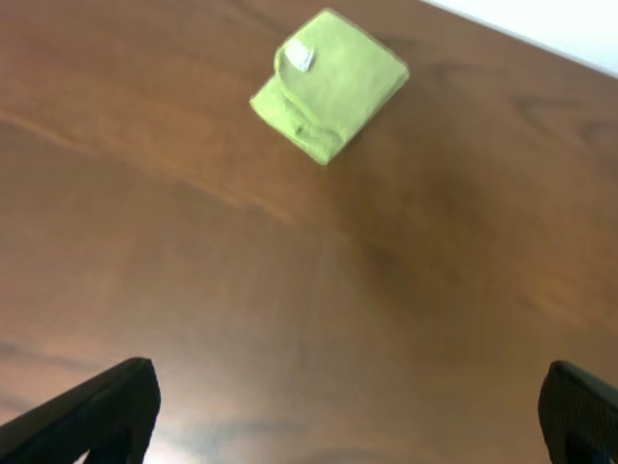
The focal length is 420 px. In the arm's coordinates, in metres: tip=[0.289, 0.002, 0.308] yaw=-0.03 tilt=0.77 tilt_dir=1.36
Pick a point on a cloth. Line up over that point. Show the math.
Cloth: at (340, 75)
Spot straight below the gripper: (284, 365)
Error right in the image: about 0.042 m
Error up in the image: about 0.301 m
Image right, in the arm's axes = (cos(yaw), sin(yaw)) = (cos(-0.03), sin(-0.03)) = (1.000, -0.030)
Image up, in the arm's axes = (-sin(yaw), cos(yaw)) = (0.030, 1.000)
Move = error right * image right + error up * image up = 0.042 * (1.000, -0.030) + 0.301 * (0.030, 1.000) = (0.051, 0.300) m
New position = tip + move = (0.289, 0.002) + (0.051, 0.300) = (0.340, 0.302) m
Length of the move = sqrt(0.051^2 + 0.300^2) = 0.304 m
Lined up before moving (within 0.02 m)? 0.304 >= 0.02, so no
